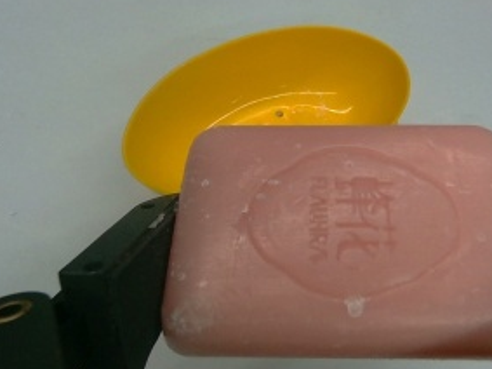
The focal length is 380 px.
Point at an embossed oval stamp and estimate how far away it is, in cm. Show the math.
Position in the image: (352, 241)
Opposite edges: (275, 266), (426, 179)
Size in the image = sqrt((426 - 275)^2 + (266 - 179)^2) = 174 px
True size ≈ 3.6 cm
Distance = focal length * true size / size in the image = 380 * 3.6 / 174 = 7.9 cm
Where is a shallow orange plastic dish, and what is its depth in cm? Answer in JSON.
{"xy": [270, 93], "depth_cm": 18.5}
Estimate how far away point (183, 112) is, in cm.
16.3
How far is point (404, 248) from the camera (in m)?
0.074
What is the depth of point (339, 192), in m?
0.079
